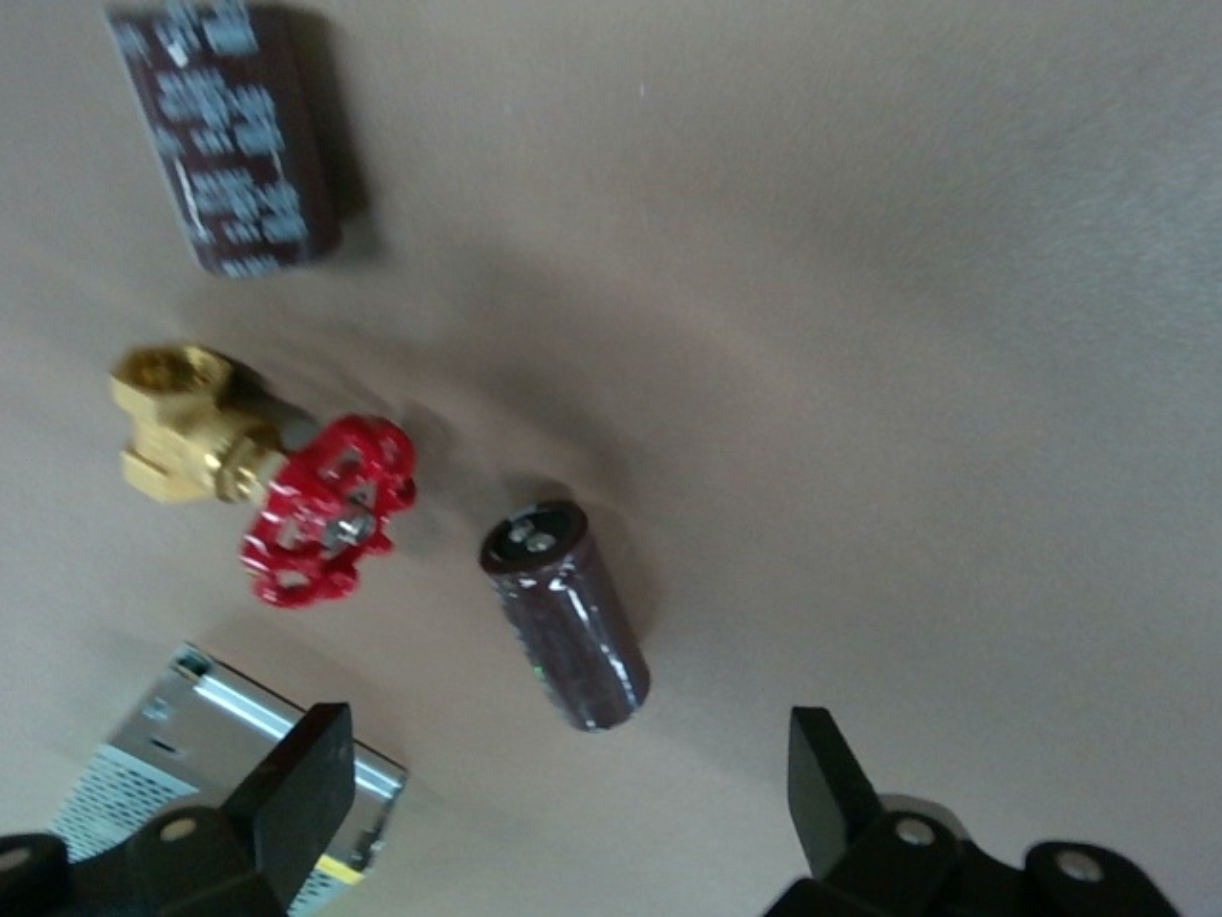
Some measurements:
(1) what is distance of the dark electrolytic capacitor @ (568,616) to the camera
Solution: 7.3 inches
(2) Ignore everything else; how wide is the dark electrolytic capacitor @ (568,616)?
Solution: 1.1 inches
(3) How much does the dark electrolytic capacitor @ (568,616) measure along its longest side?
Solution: 2.6 inches
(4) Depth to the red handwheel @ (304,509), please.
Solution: 6.3 inches
